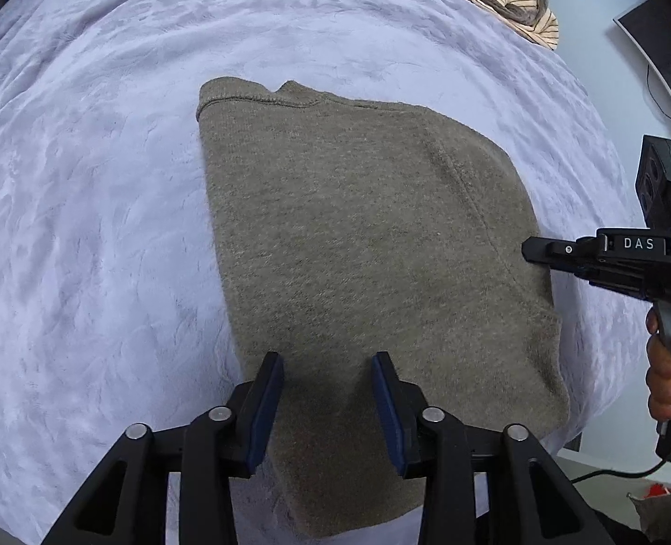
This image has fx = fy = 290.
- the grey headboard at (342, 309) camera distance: not in this picture
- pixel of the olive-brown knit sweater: (362, 266)
